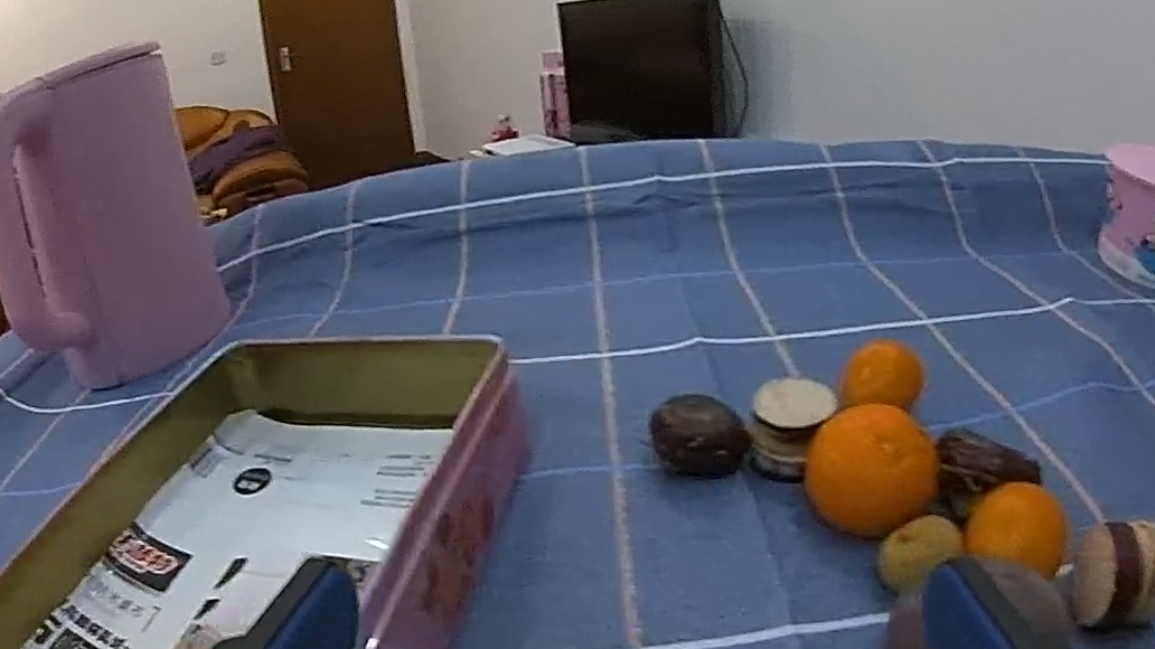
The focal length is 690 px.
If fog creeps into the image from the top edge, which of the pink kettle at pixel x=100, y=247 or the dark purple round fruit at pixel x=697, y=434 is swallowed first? The pink kettle.
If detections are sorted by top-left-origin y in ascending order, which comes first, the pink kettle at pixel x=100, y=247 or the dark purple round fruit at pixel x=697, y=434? The pink kettle.
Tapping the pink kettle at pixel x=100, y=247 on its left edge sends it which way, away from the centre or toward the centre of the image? Toward the centre.
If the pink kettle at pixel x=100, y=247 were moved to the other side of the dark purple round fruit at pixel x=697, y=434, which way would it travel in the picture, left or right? Right.
